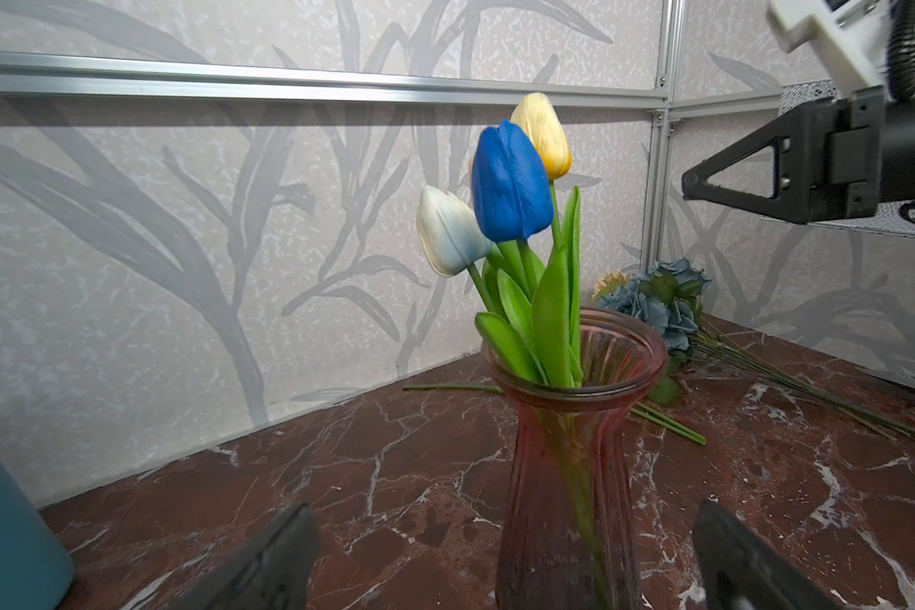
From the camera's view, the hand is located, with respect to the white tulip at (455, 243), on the right.
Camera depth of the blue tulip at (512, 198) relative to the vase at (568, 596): closer.
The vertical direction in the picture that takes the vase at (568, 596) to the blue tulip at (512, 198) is up.
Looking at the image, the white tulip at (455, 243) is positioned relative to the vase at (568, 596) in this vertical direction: up.
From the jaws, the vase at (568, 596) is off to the right as seen in the photo.
